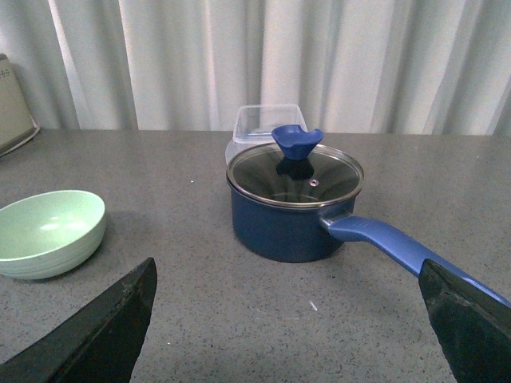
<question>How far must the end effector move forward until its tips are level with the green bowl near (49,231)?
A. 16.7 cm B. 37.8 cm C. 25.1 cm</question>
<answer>C. 25.1 cm</answer>
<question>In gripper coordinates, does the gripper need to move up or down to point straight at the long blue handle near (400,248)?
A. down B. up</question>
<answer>A. down</answer>
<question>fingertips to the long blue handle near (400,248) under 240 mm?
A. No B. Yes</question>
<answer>B. Yes</answer>
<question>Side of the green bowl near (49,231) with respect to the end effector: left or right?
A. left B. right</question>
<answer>A. left</answer>
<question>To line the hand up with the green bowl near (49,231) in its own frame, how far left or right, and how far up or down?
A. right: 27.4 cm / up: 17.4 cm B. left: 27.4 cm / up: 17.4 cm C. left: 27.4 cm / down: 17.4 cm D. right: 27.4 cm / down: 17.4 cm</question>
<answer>C. left: 27.4 cm / down: 17.4 cm</answer>
